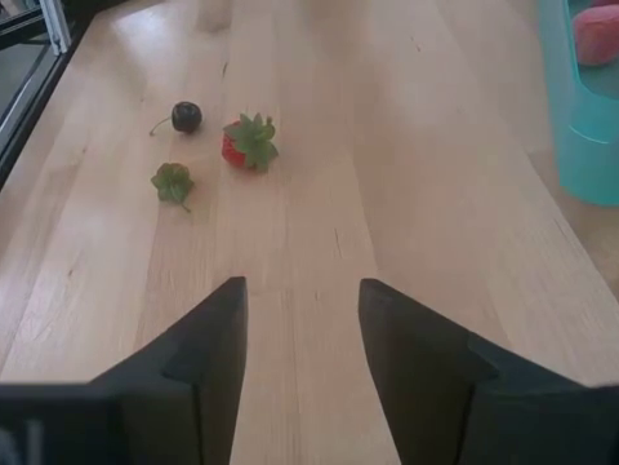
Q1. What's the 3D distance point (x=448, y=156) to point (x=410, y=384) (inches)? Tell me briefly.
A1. The distance from point (x=448, y=156) to point (x=410, y=384) is 7.9 inches.

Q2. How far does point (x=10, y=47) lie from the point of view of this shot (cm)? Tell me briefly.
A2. Relative to the camera, point (x=10, y=47) sits at a depth of 60.7 centimetres.

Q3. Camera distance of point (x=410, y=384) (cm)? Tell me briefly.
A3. From the lens, point (x=410, y=384) is about 7.9 centimetres away.

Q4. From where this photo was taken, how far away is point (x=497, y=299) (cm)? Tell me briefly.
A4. Relative to the camera, point (x=497, y=299) sits at a depth of 19.7 centimetres.

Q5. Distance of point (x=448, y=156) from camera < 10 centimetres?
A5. nope

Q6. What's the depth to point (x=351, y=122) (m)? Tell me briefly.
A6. Looking through the camera, point (x=351, y=122) is about 0.295 metres away.

